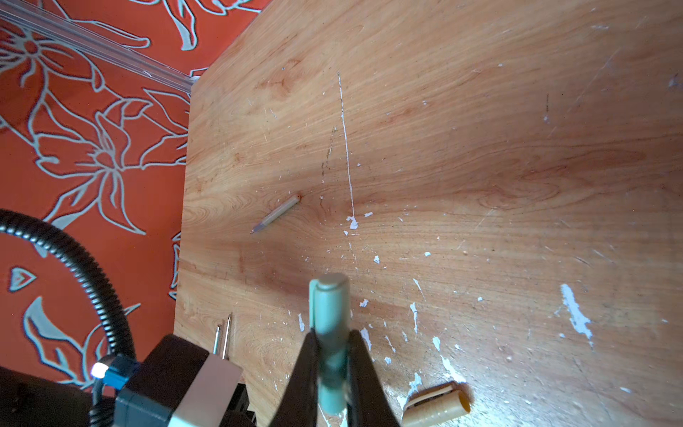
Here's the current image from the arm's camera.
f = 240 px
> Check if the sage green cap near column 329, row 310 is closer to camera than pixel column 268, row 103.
yes
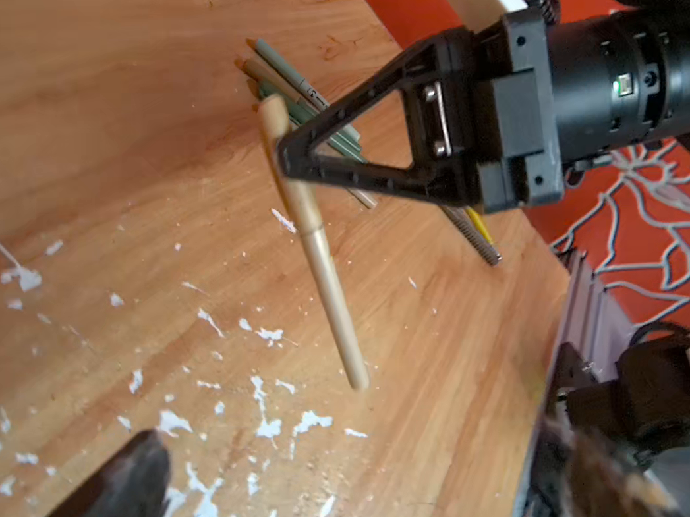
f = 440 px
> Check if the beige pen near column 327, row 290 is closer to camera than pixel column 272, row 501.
yes
